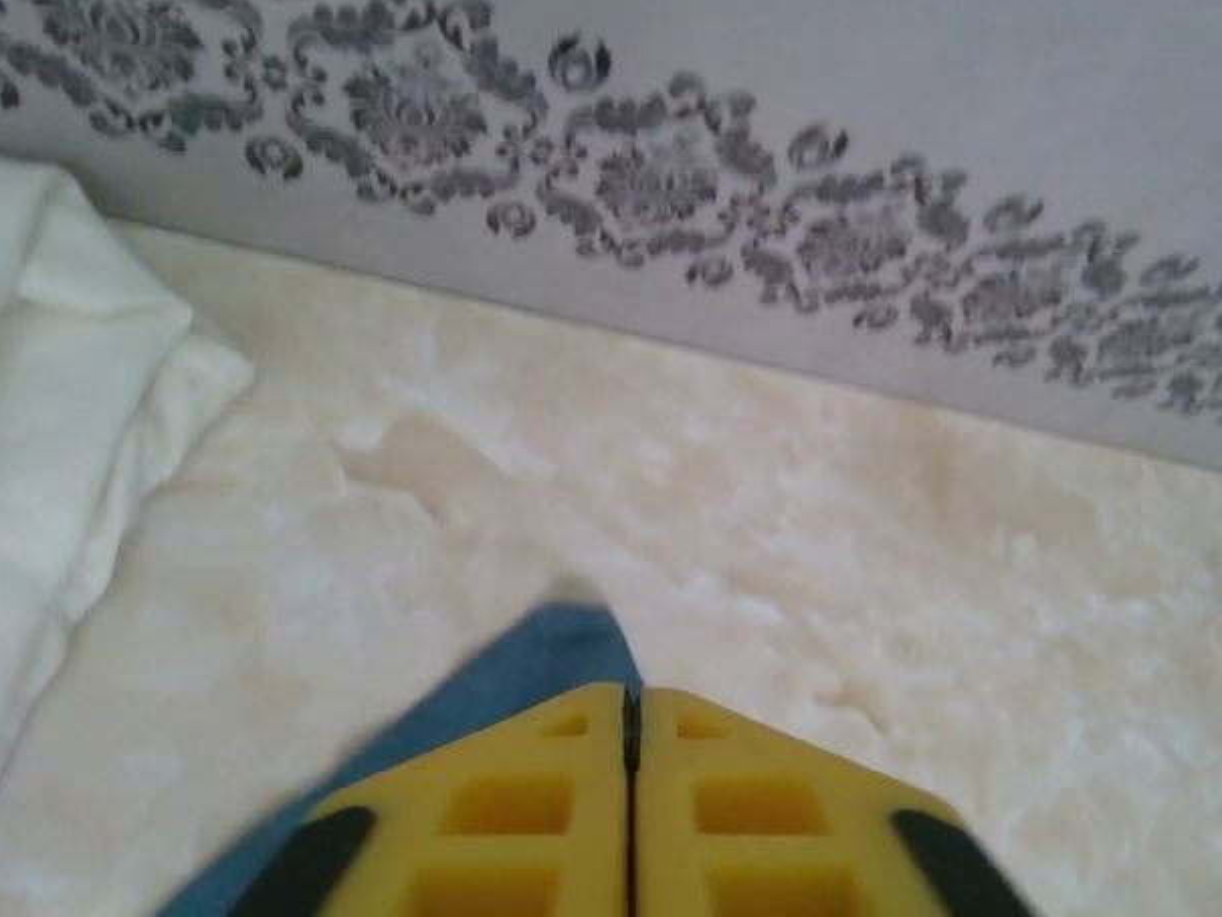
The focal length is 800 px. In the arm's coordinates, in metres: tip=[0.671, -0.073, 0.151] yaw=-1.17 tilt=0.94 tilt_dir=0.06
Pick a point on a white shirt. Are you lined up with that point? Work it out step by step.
White shirt: at (75, 413)
Spot straight below the gripper: (425, 758)
Gap right in the picture: about -0.089 m
Gap up in the picture: about 0.069 m
Picture right, in the arm's axes = (cos(yaw), sin(yaw)) = (cos(-1.17), sin(-1.17)) = (0.390, -0.921)
Picture up, in the arm's axes = (-sin(yaw), cos(yaw)) = (0.921, 0.390)
Move = gap right * picture right + gap up * picture up = -0.089 * (0.390, -0.921) + 0.069 * (0.921, 0.390) = (0.029, 0.109) m
New position = tip + move = (0.671, -0.073) + (0.029, 0.109) = (0.700, 0.036) m
Distance to move = sqrt(0.029^2 + 0.109^2) = 0.113 m
Lined up (within 0.02 m)? 0.113 >= 0.02, so no
